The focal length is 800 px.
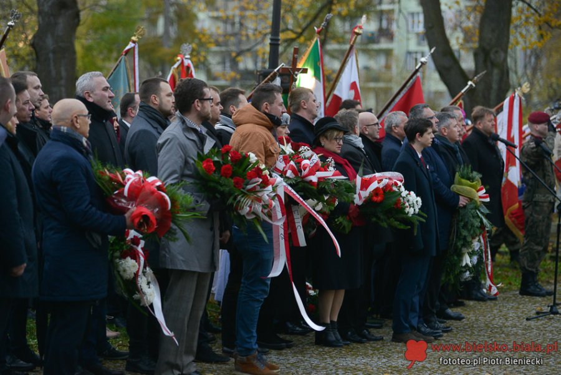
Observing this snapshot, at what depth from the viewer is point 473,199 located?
28.5ft

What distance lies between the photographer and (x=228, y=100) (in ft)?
27.2

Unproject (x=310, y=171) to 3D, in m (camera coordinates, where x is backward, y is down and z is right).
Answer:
(-6.73, -0.13, 0.26)

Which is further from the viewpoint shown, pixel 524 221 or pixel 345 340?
pixel 524 221

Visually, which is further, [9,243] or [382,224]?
[382,224]

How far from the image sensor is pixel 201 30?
3569cm

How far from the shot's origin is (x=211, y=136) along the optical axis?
6.66 m

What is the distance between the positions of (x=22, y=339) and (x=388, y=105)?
7.00 metres

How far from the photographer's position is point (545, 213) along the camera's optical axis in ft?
36.1

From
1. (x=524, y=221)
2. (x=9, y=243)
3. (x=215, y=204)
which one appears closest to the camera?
(x=9, y=243)

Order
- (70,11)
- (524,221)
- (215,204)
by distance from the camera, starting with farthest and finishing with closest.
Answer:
(70,11) → (524,221) → (215,204)

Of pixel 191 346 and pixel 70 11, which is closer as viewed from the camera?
pixel 191 346

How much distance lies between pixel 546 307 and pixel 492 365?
3.20 meters

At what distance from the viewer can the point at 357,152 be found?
26.0 ft

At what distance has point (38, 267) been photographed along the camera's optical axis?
586 centimetres

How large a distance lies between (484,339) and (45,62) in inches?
376

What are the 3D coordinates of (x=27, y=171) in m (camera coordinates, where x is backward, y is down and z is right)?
(-5.98, -0.12, -1.91)

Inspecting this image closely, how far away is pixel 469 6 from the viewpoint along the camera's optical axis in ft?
83.1

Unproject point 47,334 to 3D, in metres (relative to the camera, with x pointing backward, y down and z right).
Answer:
(-5.31, 0.98, -1.55)

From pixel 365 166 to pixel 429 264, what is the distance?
125cm

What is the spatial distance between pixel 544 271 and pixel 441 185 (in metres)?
5.37

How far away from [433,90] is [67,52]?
51.7 m

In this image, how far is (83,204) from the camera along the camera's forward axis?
16.4 ft
